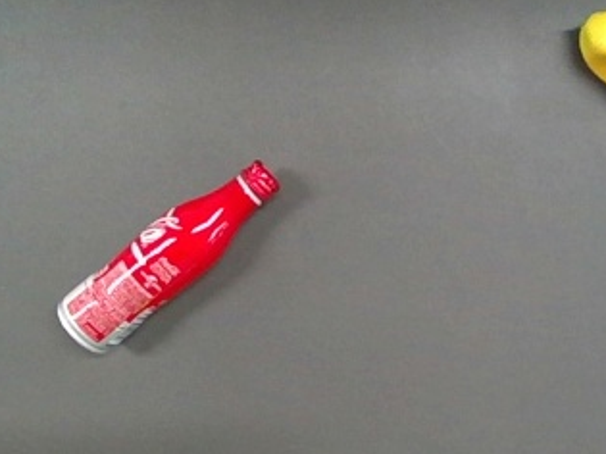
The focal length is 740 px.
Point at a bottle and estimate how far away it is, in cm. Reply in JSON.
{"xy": [185, 241], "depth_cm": 53.0}
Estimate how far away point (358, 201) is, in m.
0.58
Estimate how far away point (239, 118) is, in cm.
57.9
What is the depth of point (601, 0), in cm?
56.7
